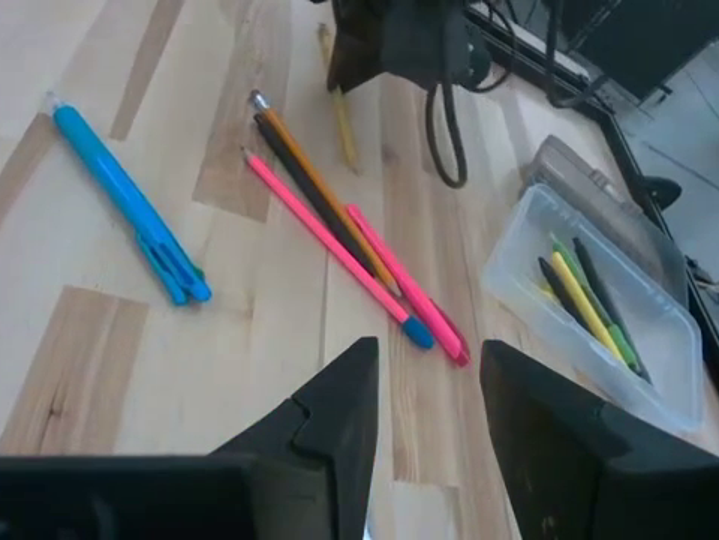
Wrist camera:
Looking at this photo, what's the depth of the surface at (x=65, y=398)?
211 mm.
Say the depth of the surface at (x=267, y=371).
260 mm.
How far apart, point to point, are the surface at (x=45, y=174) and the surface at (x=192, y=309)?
103 mm.
